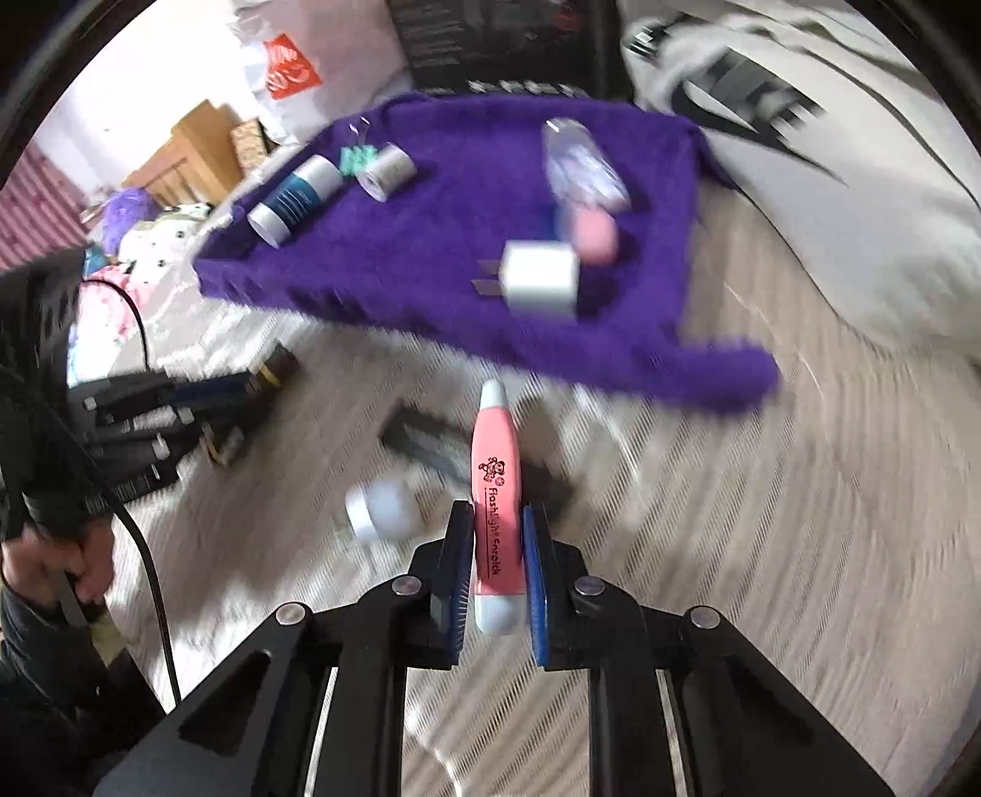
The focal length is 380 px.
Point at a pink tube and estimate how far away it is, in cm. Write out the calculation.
Pixel: (495, 466)
Edge pixels: (474, 508), (519, 507)
Span in the image = √((519 - 474)² + (508 - 507)²) = 45 px
Actual span ≈ 1.4 cm
Depth = focal length × actual span / span in the image = 380 × 1.4 / 45 = 11.8 cm
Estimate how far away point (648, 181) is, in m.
0.186
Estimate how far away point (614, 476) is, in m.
0.137
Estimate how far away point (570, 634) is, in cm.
6.4
